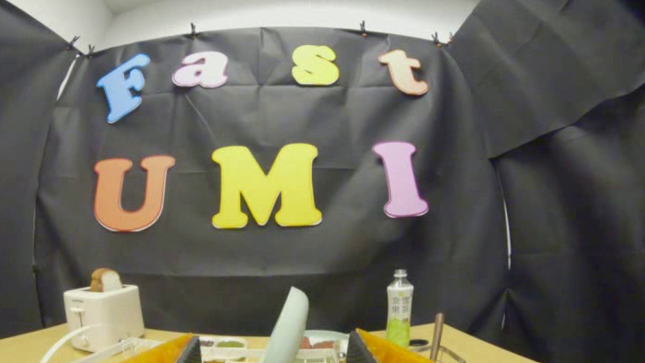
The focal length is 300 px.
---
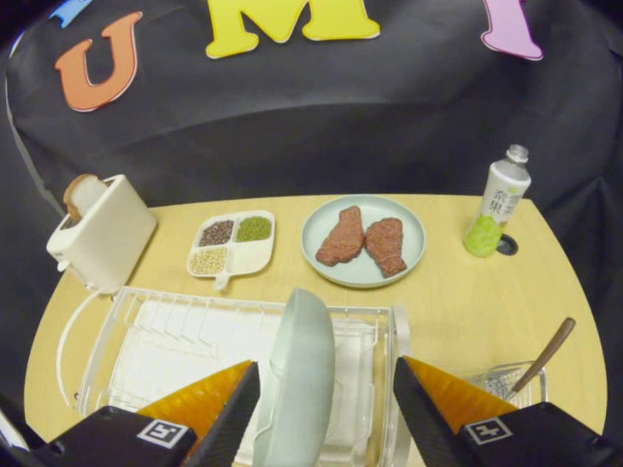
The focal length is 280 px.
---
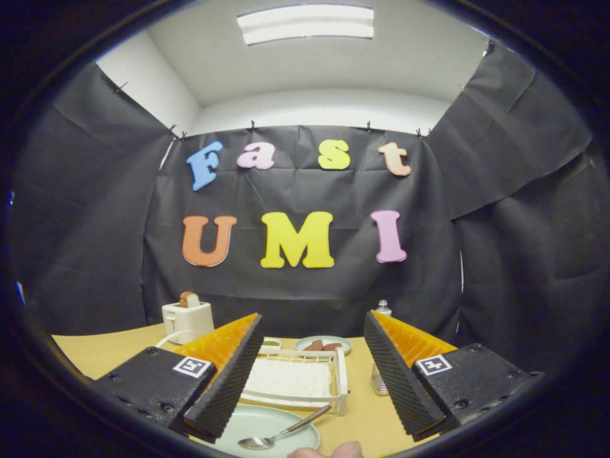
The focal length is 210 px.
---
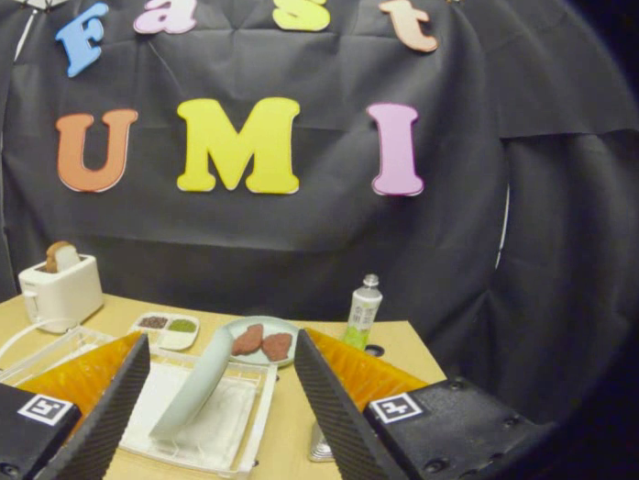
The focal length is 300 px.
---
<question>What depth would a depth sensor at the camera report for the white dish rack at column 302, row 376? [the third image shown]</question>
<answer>Around 37.2 cm.</answer>
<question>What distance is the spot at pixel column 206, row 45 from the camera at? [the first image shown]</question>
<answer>Around 106.6 cm.</answer>
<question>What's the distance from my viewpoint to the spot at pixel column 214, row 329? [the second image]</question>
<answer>Around 34.1 cm.</answer>
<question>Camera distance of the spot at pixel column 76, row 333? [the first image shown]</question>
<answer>Around 35.6 cm.</answer>
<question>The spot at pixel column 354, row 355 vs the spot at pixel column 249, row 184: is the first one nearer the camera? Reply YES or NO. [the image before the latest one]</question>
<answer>YES.</answer>
